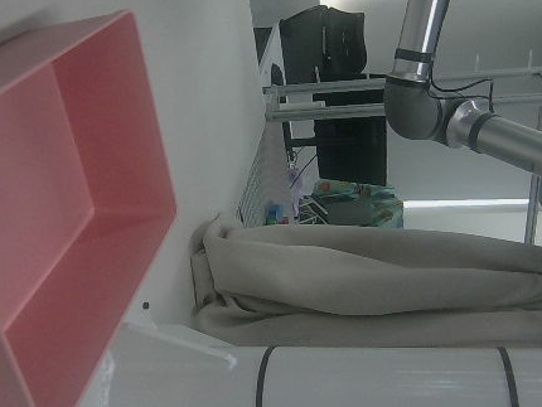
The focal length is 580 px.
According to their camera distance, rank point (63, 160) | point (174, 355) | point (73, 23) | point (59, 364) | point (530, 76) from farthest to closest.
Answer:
point (530, 76), point (174, 355), point (63, 160), point (73, 23), point (59, 364)

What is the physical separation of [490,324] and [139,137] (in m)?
0.693

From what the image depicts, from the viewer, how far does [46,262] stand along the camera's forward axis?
0.585 metres

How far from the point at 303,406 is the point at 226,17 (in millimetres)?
997

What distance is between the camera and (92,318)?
523 millimetres

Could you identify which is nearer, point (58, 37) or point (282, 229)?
point (58, 37)

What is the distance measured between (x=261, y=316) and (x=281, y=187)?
1.076 metres

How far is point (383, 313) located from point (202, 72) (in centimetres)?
57.7

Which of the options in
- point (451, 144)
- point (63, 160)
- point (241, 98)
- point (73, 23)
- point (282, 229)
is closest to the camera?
point (73, 23)

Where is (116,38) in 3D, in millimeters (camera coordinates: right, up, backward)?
(-155, 165, -573)

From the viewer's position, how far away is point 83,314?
530 mm

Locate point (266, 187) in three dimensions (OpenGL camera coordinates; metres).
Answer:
(-0.014, 0.051, -1.797)

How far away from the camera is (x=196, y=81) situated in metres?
1.111

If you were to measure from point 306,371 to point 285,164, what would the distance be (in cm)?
157.2

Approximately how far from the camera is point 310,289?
3.289 feet

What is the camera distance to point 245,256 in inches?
39.40

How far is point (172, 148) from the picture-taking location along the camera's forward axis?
96.4 cm

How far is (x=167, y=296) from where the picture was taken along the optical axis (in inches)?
36.33

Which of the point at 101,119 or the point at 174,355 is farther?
the point at 174,355

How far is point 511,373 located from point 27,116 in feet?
1.809

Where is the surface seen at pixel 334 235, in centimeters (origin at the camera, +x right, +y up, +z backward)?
(11.9, -5.9, -109.2)

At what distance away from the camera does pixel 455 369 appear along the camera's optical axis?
629 millimetres

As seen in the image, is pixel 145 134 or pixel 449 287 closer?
pixel 145 134
